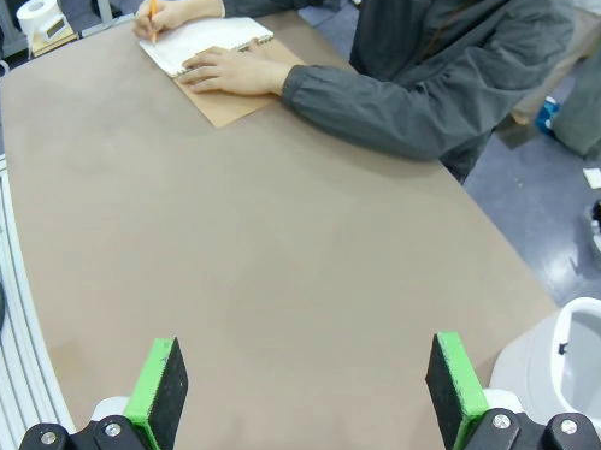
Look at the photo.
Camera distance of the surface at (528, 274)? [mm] Roughly 541 millimetres from the viewpoint.
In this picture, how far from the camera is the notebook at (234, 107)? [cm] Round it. About 65 centimetres from the camera.
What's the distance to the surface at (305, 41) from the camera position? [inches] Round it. 30 inches.
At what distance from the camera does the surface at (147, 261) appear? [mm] I'd say 513 millimetres.
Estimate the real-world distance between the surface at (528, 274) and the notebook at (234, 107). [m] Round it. Roughly 0.50 metres.
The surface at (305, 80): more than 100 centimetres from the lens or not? no
